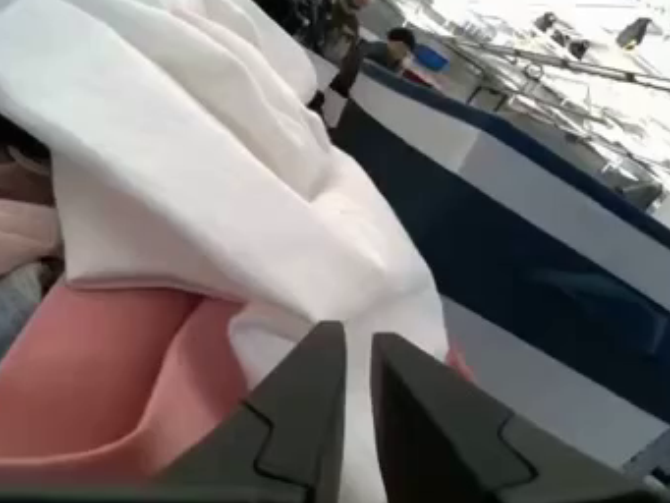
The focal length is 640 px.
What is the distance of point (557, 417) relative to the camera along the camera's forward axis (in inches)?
15.19

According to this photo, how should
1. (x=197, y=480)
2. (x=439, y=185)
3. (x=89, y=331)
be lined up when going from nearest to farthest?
1. (x=197, y=480)
2. (x=89, y=331)
3. (x=439, y=185)

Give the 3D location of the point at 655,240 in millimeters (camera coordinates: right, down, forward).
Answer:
(165, -5, 342)

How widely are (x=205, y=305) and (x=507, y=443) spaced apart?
0.245 ft

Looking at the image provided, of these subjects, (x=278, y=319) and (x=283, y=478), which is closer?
(x=283, y=478)

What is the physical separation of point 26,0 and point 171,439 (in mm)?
99

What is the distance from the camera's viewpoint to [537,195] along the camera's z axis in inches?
12.96

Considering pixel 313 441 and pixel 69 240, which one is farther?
pixel 69 240

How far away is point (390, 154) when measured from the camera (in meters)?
0.397

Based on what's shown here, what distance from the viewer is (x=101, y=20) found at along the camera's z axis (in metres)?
0.143

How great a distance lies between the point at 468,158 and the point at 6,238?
0.242 meters

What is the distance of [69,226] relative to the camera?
0.412 ft

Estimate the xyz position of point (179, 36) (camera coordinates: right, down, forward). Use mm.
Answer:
(-38, -53, 155)

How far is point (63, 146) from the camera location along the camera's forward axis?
0.397 ft

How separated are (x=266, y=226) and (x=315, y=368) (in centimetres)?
4.5

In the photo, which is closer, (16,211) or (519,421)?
(519,421)

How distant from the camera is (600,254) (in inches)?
13.44

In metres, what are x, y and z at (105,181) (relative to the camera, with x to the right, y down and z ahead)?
(-0.045, -0.014, 0.122)

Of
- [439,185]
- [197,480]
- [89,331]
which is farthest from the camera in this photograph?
[439,185]

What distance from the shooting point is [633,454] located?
1.296ft

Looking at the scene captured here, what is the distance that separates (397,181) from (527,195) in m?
0.078

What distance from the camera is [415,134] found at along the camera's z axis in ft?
1.219

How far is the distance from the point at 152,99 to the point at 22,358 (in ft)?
0.191
